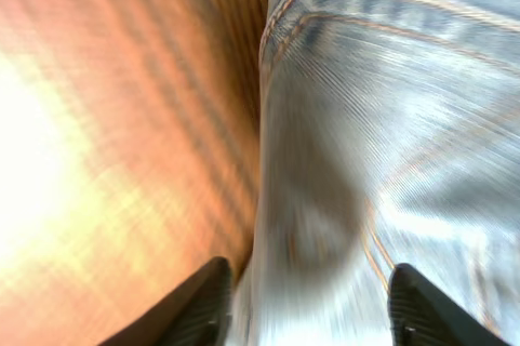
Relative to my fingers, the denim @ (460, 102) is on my right.
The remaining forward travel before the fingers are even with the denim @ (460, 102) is 86 mm.
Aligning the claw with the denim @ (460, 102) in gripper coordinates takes 69 mm to the right and 21 mm up.
